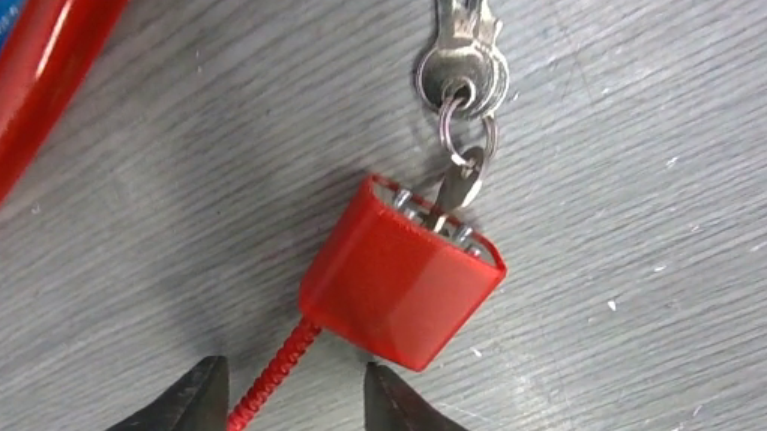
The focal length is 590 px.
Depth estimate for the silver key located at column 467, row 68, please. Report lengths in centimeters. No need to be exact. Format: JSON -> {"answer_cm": 11}
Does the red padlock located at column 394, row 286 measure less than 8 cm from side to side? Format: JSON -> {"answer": true}
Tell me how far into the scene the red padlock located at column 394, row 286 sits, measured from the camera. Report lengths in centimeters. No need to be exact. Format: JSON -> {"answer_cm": 12}
